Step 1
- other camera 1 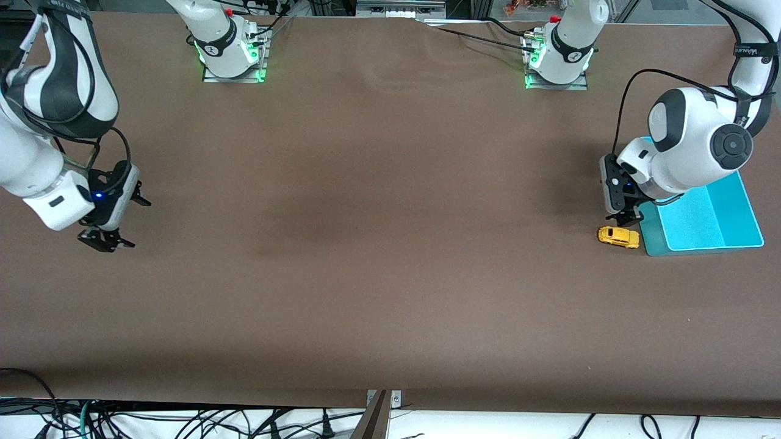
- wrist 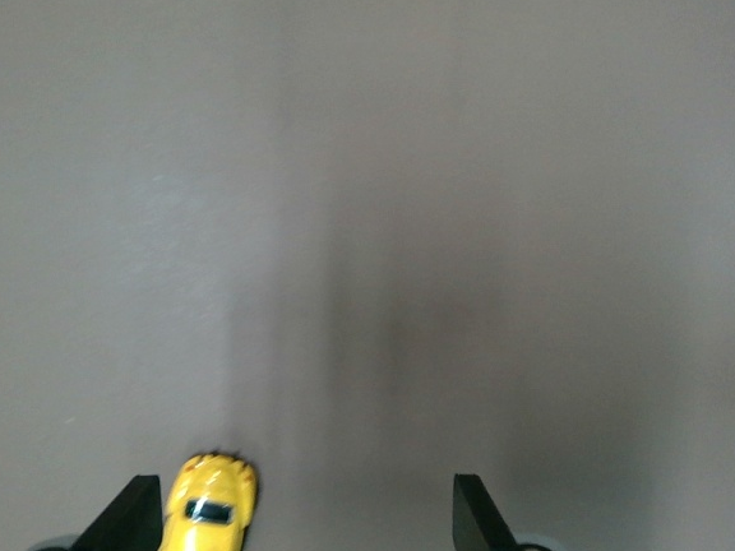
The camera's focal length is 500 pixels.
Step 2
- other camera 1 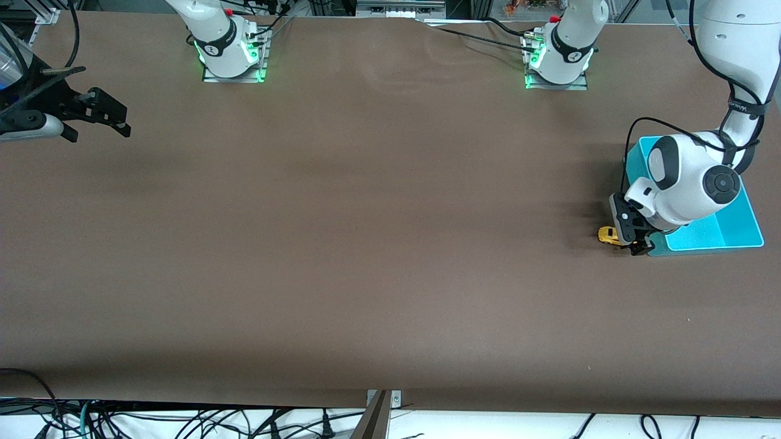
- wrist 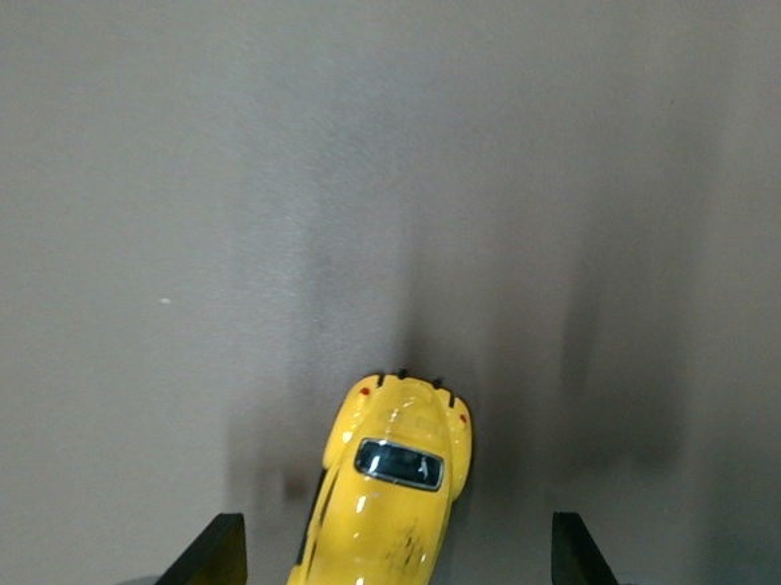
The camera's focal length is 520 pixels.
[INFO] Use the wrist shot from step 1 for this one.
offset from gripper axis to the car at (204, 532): Left by 2.4 inches / down by 2.8 inches
